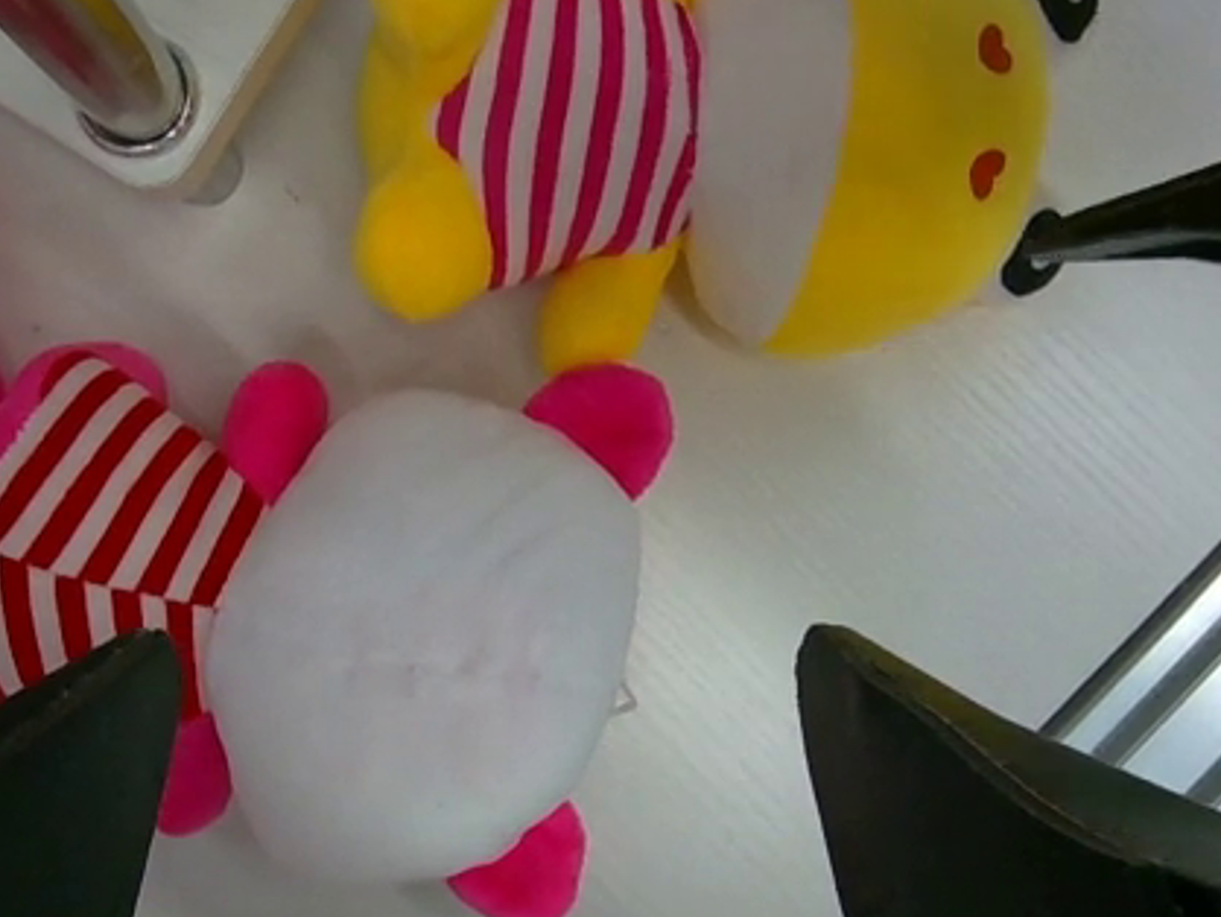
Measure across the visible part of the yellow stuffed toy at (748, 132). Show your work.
True size: about 16.5 cm
Edges: (374, 29), (1027, 210)
Size in the image = sqrt((1027 - 374)^2 + (210 - 29)^2) = 678 px
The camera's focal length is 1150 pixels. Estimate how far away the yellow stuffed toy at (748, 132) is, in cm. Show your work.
Distance = focal length * true size / size in the image = 1150 * 16.5 / 678 = 28.0 cm
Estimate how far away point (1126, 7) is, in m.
0.337
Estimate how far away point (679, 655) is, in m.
0.342
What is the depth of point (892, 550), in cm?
34.2
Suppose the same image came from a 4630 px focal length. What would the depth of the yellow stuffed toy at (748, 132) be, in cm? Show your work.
Distance = focal length * true size / size in the image = 4630 * 16.5 / 678 = 112.7 cm
